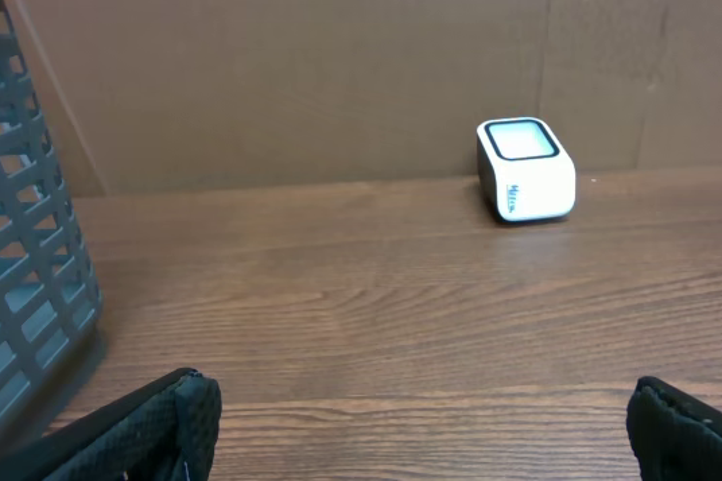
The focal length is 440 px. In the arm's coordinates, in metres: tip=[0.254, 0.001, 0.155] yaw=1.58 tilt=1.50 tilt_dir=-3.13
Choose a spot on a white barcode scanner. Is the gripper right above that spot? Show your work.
White barcode scanner: pixel (526, 167)
Spot straight below the gripper: below the image
Gap right in the image ≈ 0.109 m
Gap up in the image ≈ 0.380 m
Image right, in the arm's axes = (cos(yaw), sin(yaw)) = (cos(1.58), sin(1.58)) = (-0.009, 1.000)
Image up, in the arm's axes = (-sin(yaw), cos(yaw)) = (-1.000, -0.009)
Move = gap right × image right + gap up × image up = 0.109 × (-0.009, 1.000) + 0.380 × (-1.000, -0.009) = (-0.381, 0.106) m
Goal = tip + move = (0.254, 0.001) + (-0.381, 0.106) = (-0.127, 0.107) m
Length of the move = √((-0.381)² + 0.106²) = 0.395 m
Lined up (within 0.02 m)? 0.395 ≥ 0.02, so no
